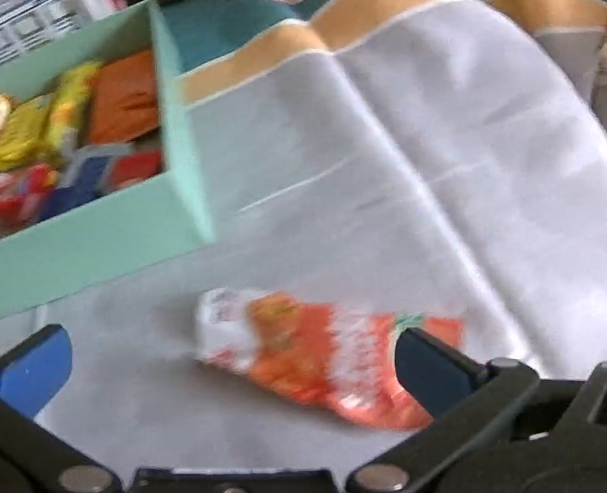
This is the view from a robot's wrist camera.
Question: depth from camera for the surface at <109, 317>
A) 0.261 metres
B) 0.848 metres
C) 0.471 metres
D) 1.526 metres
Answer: A

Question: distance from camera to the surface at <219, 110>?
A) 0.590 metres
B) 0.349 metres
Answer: B

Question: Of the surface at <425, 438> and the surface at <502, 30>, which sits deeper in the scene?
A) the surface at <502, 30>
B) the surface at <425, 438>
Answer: A

